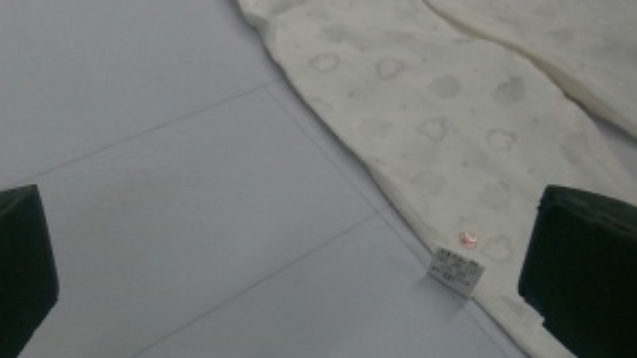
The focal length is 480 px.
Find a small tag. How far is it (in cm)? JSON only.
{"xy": [457, 271], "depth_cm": 19.2}
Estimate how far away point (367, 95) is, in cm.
25.0
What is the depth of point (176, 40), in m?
0.261
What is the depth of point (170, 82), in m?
0.244
